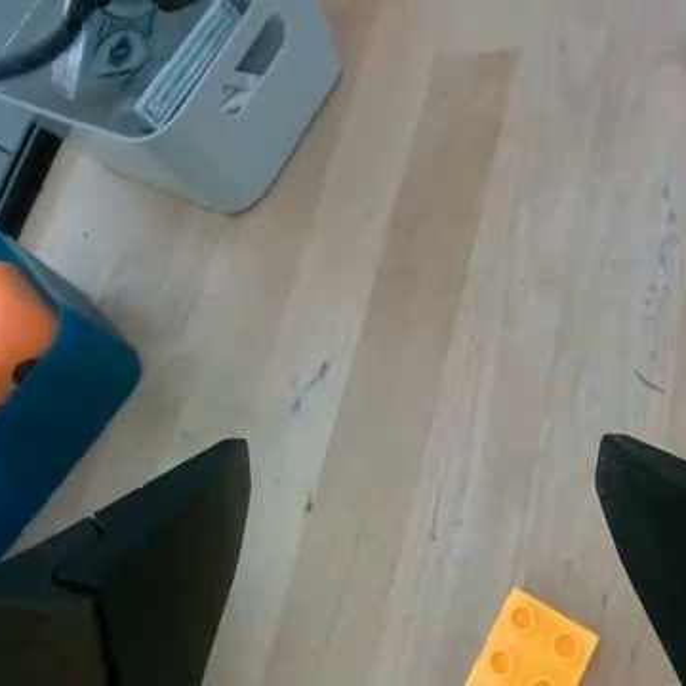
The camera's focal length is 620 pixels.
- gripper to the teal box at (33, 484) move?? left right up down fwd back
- left: 0.189 m, then down: 0.128 m, then forward: 0.192 m
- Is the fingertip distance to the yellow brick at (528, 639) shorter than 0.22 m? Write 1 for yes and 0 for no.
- 1
